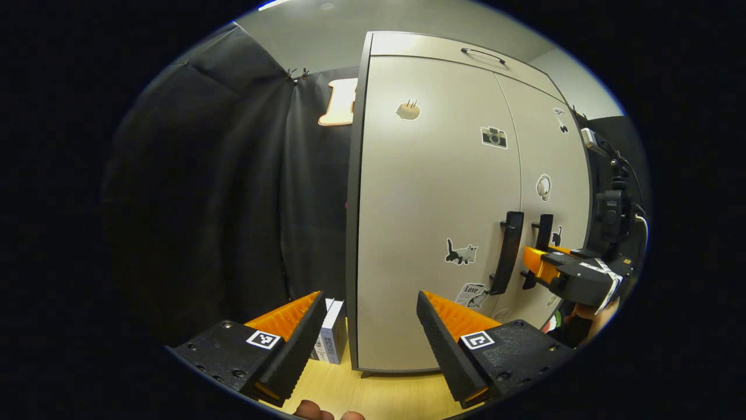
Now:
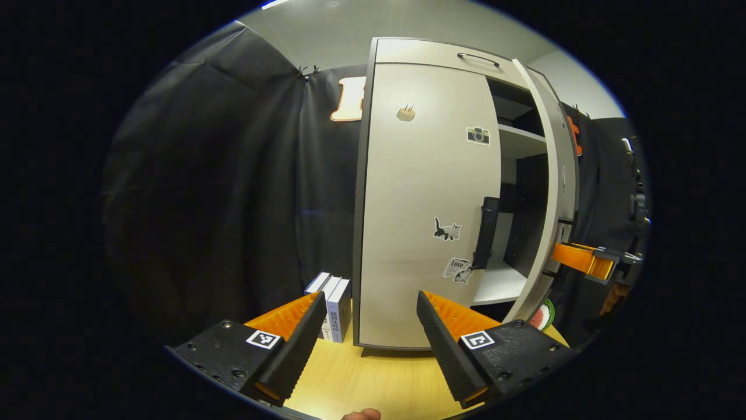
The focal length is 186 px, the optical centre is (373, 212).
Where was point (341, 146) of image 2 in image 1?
[329, 153]
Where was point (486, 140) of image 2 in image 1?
[503, 142]
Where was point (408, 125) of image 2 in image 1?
[411, 123]
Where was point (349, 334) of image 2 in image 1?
[346, 355]
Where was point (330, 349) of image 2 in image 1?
[327, 370]
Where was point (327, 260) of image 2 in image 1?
[317, 280]
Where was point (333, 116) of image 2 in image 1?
[321, 121]
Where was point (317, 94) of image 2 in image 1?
[305, 97]
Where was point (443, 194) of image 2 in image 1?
[456, 208]
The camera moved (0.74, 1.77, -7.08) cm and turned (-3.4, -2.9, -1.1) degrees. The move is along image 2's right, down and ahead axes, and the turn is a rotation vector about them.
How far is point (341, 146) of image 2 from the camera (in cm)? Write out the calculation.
Same point in image 1: (329, 153)
Lens distortion: too large to triangulate
Depth by eye ≈ 75.8 cm
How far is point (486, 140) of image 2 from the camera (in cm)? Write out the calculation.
Same point in image 1: (503, 142)
Lens distortion: too large to triangulate
Depth by eye ≈ 28.0 cm
